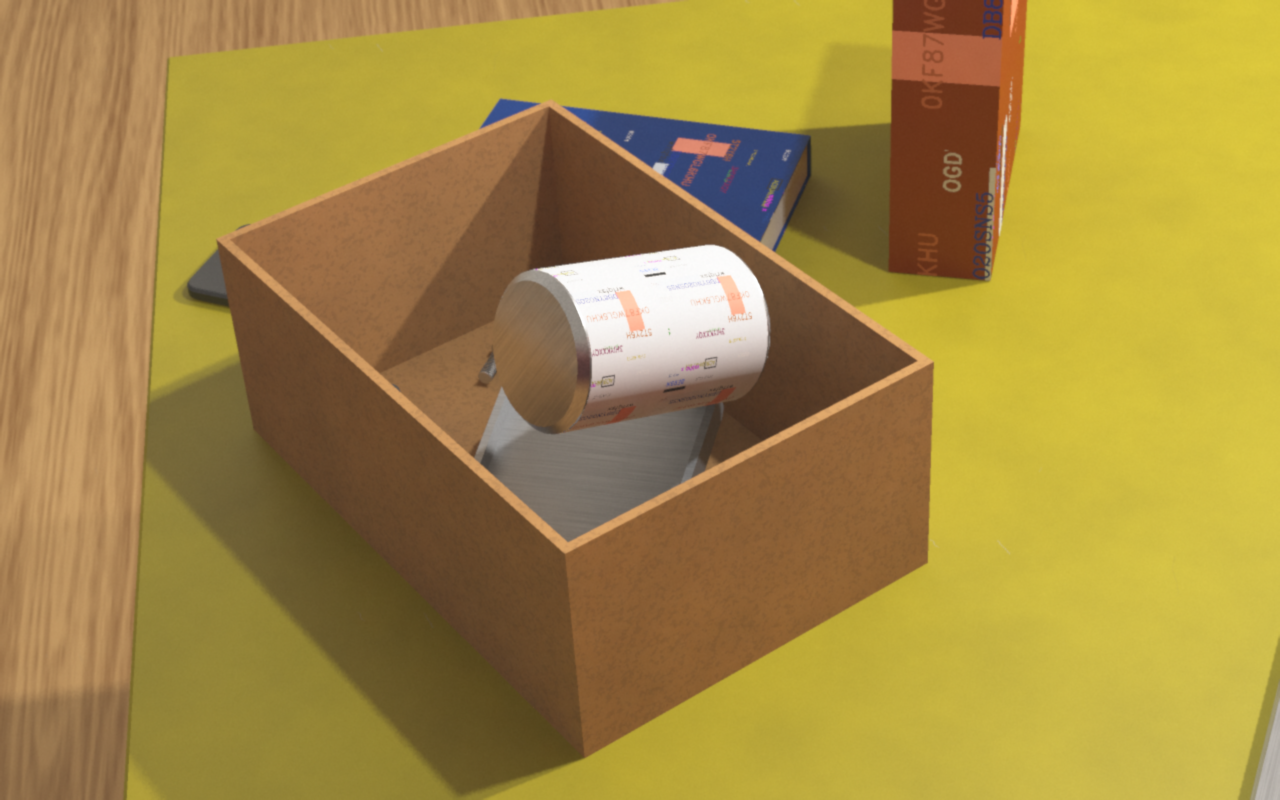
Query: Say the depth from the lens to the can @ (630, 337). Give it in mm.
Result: 1035 millimetres
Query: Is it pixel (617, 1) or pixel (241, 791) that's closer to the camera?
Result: pixel (241, 791)
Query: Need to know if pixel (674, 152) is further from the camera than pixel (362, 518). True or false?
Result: true
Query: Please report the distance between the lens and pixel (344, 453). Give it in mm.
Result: 1127 millimetres
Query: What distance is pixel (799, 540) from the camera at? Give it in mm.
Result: 1049 millimetres
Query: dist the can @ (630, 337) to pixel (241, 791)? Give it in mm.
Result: 261 millimetres
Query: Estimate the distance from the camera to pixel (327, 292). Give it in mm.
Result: 1207 millimetres
